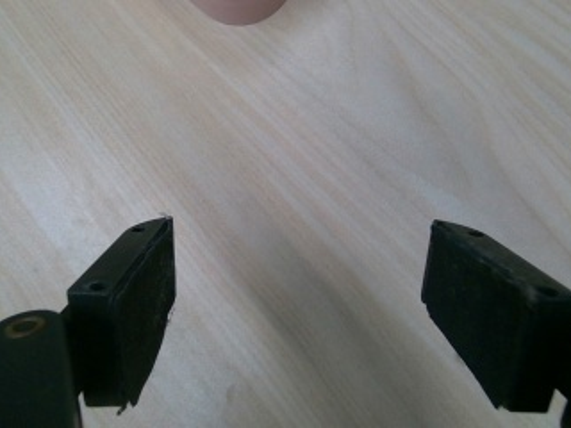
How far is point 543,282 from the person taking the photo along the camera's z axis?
0.227ft

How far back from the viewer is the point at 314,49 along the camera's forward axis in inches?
6.08

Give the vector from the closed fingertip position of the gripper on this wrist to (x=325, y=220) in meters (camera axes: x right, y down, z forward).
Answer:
(0.013, -0.004, 0.033)

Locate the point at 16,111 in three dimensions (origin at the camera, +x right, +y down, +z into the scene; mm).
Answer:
(-111, -43, 153)

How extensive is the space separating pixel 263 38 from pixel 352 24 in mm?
36

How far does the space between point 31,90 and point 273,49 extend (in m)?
0.102

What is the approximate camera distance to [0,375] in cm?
5.1

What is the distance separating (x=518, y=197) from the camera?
0.146 meters

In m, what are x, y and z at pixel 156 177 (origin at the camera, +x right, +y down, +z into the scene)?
(-0.051, -0.014, 0.148)

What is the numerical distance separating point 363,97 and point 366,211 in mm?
45

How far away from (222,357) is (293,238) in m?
0.051

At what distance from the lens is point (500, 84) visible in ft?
0.498

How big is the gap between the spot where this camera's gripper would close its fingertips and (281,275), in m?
0.034

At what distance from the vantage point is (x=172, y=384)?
0.454 feet

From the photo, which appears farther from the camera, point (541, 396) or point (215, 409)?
point (215, 409)

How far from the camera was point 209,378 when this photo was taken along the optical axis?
0.454ft

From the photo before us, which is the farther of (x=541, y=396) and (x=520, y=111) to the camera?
(x=520, y=111)

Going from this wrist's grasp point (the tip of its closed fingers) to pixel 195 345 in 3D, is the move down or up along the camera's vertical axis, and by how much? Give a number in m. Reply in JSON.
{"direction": "down", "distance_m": 0.042}

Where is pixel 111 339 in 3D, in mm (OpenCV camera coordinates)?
(-29, 21, 64)

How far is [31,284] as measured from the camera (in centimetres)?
14.4

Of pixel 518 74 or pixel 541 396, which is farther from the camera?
pixel 518 74

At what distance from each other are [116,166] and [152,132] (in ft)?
0.064

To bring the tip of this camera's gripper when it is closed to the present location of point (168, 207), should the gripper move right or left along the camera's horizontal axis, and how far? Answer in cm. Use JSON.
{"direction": "left", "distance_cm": 4.7}

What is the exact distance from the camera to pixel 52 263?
145 millimetres

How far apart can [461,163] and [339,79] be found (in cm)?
5.6
